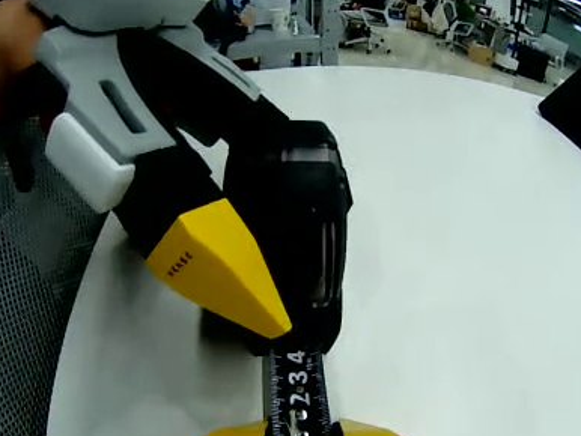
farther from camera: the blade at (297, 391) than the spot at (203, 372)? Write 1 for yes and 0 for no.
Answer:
0
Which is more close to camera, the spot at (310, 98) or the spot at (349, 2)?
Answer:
The spot at (310, 98)
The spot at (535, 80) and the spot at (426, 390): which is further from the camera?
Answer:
The spot at (535, 80)
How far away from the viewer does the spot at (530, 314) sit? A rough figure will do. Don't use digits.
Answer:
Fourteen centimetres
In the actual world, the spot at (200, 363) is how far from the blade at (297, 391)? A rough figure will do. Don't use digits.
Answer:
Five centimetres
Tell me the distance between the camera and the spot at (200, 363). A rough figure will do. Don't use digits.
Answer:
Fourteen centimetres
